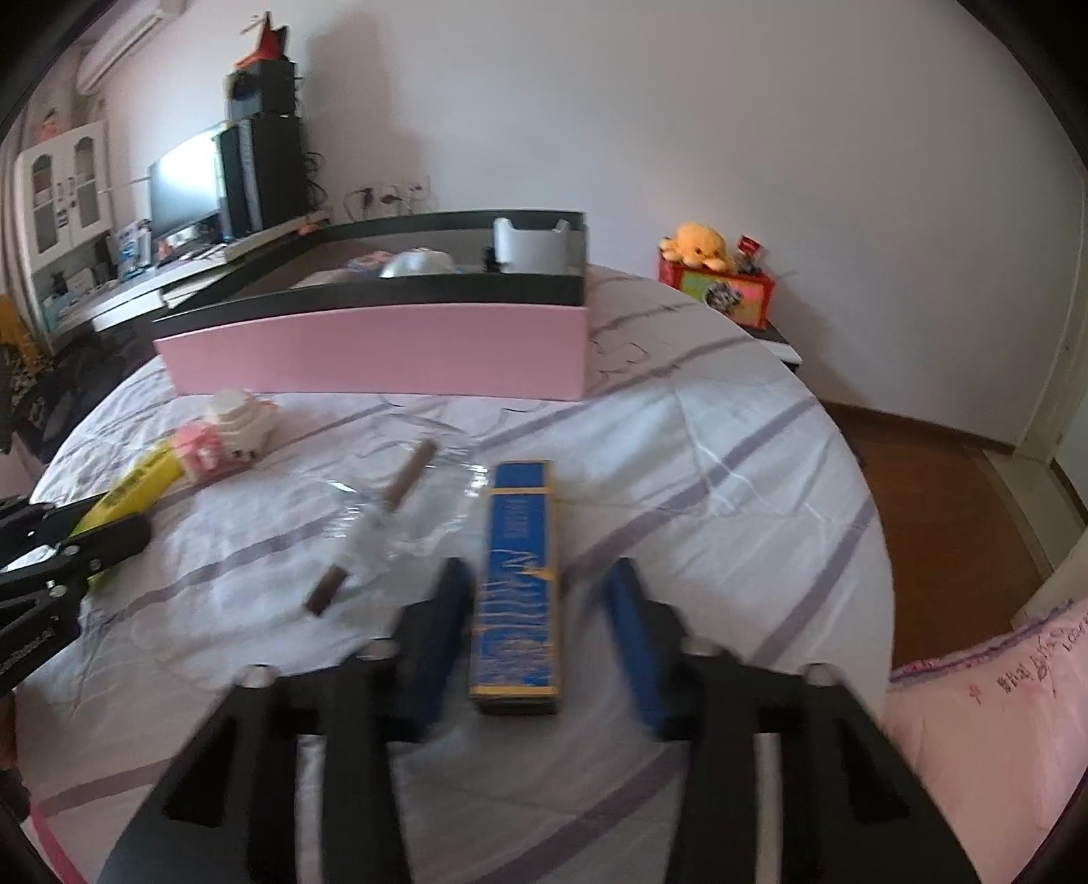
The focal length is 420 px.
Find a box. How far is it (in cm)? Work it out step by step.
Location: (515, 627)
Opposite edges: (479, 587), (557, 587)
Span in the image = 557 - 479 = 78 px
Actual span ≈ 1.9 cm
Distance = focal length × actual span / span in the image = 420 × 1.9 / 78 = 10.2 cm
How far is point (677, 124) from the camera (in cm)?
86.9
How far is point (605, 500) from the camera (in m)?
0.140
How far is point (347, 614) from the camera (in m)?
0.107
